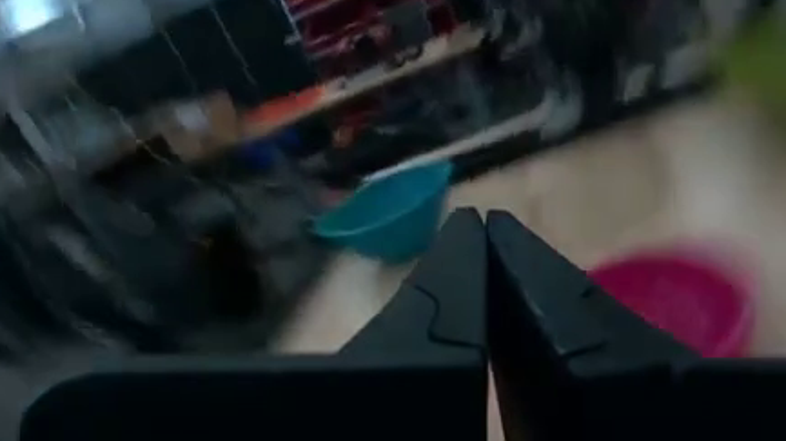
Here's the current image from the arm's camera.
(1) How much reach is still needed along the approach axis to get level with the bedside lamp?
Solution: Can't see any bedside lamp.
(2) Tell me the along-axis distance from the gripper's tips to the magenta bowl.
Solution: 20.3 centimeters.
